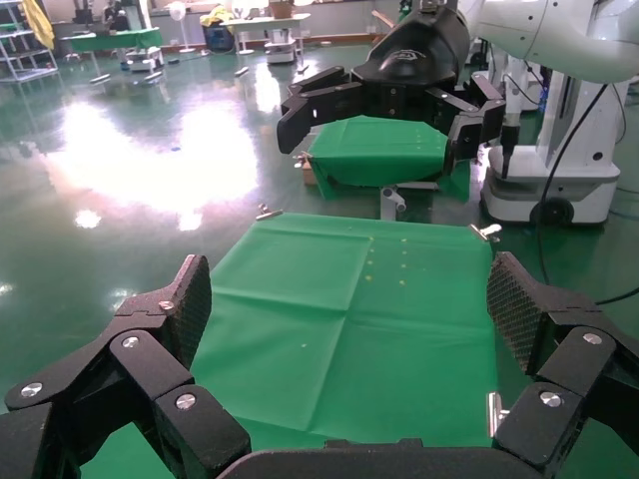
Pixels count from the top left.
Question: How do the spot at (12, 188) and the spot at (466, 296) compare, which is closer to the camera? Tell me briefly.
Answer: Should be the spot at (466, 296).

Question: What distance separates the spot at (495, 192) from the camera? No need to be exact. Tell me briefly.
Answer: About 2.3 meters from the camera.

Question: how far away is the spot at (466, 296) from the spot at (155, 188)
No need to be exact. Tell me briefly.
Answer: That's roughly 2.6 meters.

